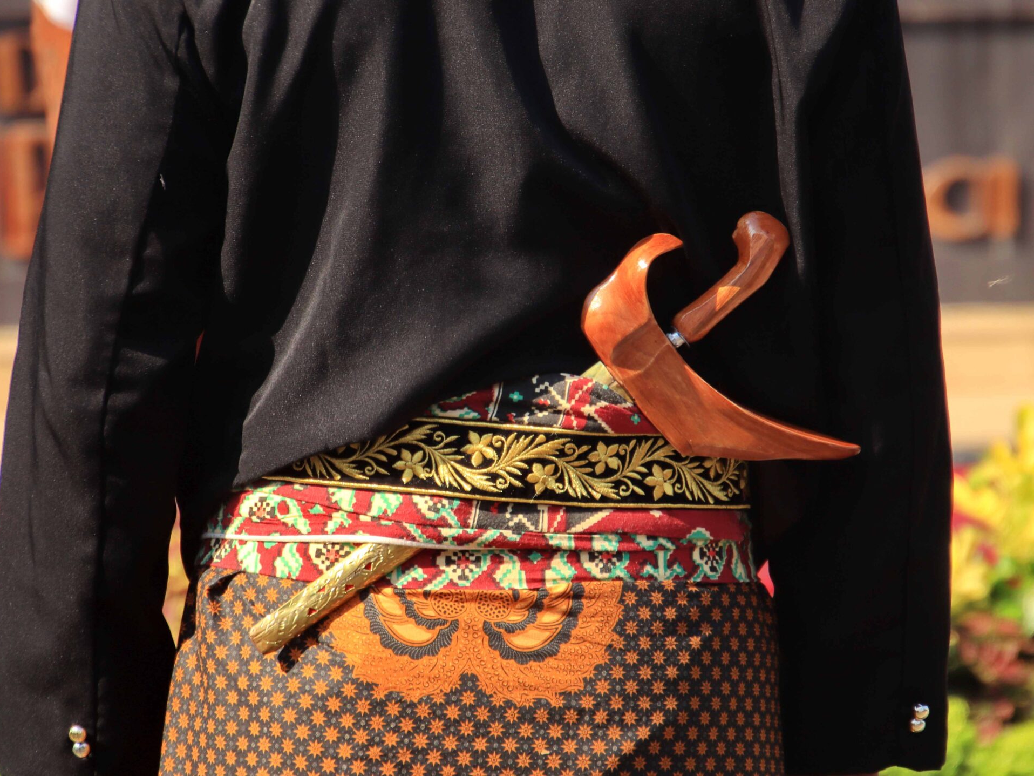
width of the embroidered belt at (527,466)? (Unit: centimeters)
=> 4.5 centimeters
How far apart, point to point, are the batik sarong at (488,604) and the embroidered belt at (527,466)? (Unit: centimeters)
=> 8.5 centimeters
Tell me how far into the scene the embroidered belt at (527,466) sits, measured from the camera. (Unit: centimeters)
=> 116.2 centimeters
